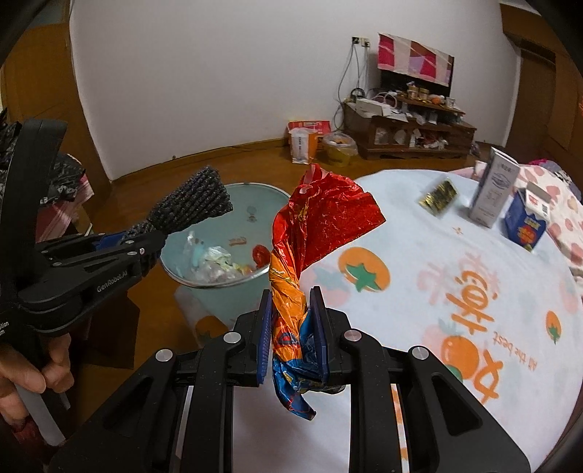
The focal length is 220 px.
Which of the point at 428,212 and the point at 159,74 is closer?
the point at 428,212

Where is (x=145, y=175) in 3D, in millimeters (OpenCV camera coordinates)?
(-1375, -612, 1798)

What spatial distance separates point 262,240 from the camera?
46.4 cm

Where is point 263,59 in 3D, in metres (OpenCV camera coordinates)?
(-0.196, -1.437, 1.372)

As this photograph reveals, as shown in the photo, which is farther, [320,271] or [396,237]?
[396,237]

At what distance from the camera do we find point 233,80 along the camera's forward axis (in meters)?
1.458

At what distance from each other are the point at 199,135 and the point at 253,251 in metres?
1.727

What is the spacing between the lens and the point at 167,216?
0.597ft

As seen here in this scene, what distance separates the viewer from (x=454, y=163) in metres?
1.761

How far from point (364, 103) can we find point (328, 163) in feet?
1.930

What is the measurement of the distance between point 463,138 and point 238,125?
7.495ft

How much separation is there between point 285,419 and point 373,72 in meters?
2.310

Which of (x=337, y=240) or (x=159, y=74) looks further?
(x=159, y=74)

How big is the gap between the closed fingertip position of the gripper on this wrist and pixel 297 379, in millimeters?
53

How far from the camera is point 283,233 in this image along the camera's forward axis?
0.138 m

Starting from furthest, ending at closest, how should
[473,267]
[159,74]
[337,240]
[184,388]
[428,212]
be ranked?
[159,74]
[428,212]
[473,267]
[337,240]
[184,388]

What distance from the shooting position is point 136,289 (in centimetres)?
94.3

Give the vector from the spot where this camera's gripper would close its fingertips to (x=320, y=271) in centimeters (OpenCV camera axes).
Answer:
(3.4, -0.2, 10.8)

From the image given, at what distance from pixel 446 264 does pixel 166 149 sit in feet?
7.158

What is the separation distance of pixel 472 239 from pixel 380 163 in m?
1.600

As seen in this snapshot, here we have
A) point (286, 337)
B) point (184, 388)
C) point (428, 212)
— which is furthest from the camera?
point (428, 212)

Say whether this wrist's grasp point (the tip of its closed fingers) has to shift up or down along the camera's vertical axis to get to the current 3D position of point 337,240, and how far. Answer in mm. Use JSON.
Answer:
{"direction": "up", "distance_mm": 36}

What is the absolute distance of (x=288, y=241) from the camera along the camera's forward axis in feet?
0.447

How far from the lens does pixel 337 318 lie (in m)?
0.089

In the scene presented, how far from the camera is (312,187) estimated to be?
13.1cm

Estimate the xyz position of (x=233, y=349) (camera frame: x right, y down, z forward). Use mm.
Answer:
(-19, 38, 69)

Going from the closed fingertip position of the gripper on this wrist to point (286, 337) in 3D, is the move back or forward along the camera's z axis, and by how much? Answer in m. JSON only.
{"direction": "back", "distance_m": 0.036}
